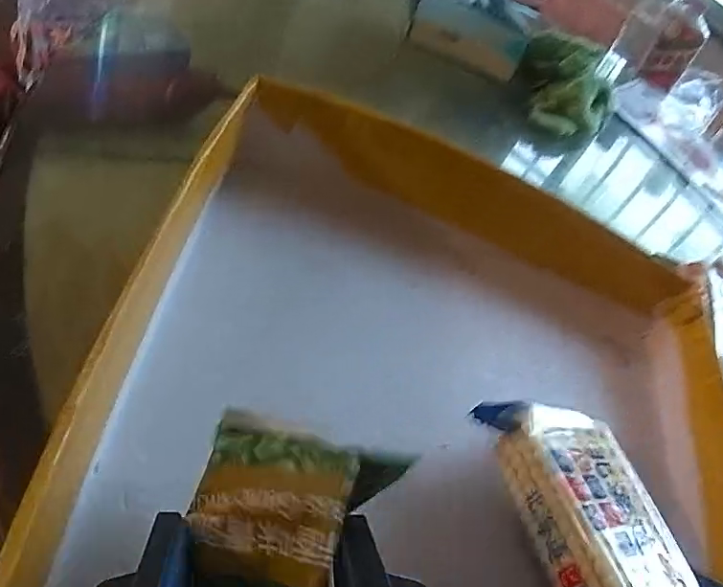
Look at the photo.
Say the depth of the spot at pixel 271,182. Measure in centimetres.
It's about 23.3 centimetres away.
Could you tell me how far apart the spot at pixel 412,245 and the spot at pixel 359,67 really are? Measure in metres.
0.182 metres or so.
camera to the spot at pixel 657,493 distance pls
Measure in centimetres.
21.7 centimetres or so.
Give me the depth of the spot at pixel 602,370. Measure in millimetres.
250 millimetres from the camera.
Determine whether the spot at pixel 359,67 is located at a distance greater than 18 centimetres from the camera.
Yep.
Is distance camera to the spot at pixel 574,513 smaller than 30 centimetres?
Yep.
